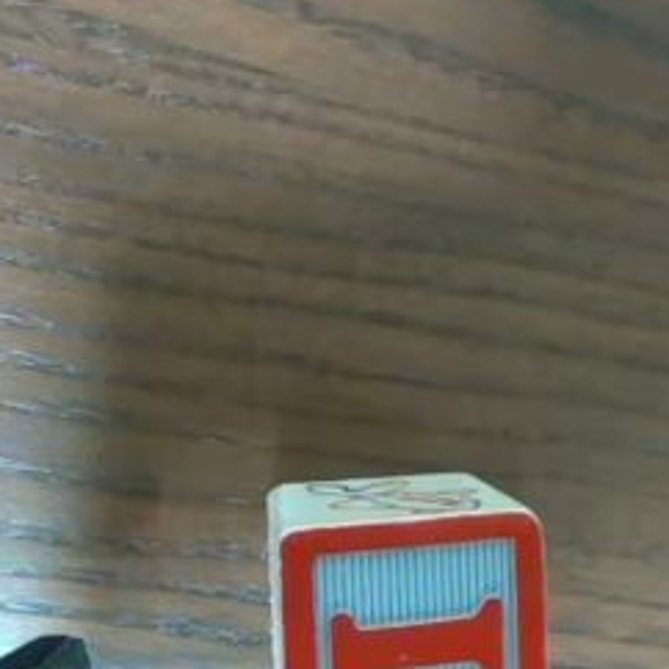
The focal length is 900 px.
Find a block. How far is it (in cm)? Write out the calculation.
Pixel: (407, 554)
Endpoints: (276, 642), (546, 625)
Span in pixels = sqrt((546 - 276)**2 + (642 - 625)**2) = 271 px
Physical span ~ 3.0 cm
Distance = focal length * physical span / span in pixels = 900 * 3.0 / 271 = 10.0 cm
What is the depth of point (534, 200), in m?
0.13
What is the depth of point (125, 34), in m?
0.12
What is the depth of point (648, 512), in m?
0.14
